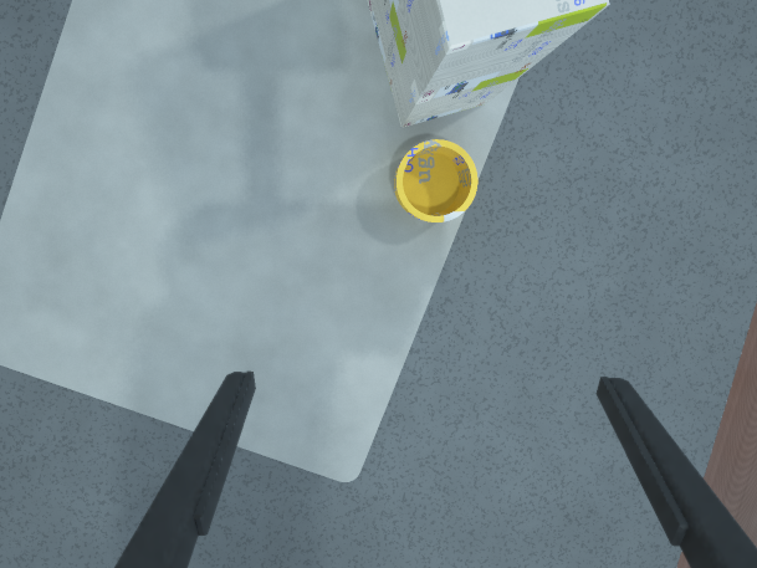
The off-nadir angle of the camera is 8 deg.
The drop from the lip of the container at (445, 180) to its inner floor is 2.8cm.
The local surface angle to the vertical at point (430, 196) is 90 deg.
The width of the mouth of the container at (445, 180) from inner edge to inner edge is 4.1cm.
